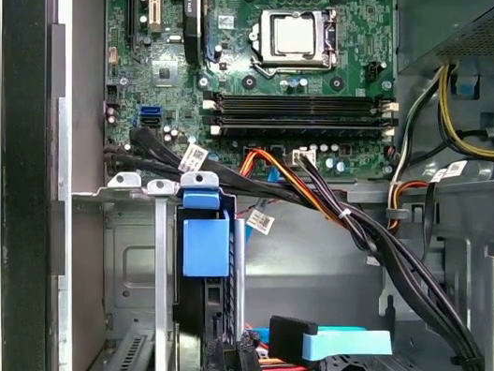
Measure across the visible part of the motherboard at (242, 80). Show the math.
Physical size ≈ 24.4 cm
Edges: (106, 80), (393, 80)
Size in the image = 393 - 106 = 287 px
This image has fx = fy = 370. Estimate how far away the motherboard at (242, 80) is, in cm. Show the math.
Distance = focal length * physical size / size in the image = 370 * 24.4 / 287 = 31.5 cm
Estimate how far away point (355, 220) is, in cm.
25.8
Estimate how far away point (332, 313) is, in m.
0.329
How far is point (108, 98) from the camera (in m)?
0.300
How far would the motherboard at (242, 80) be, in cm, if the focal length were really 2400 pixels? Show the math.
Distance = focal length * physical size / size in the image = 2400 * 24.4 / 287 = 204.0 cm
